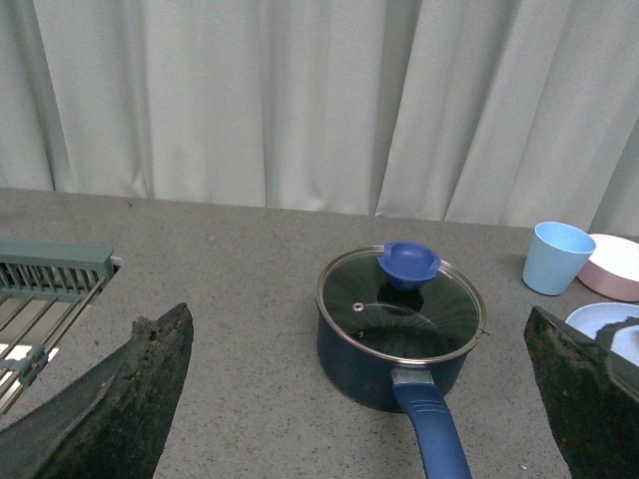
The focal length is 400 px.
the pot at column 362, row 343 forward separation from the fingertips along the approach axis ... 18.1 cm
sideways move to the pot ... 2.8 cm to the right
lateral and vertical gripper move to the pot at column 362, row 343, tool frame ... 2.8 cm to the right and 18.2 cm down
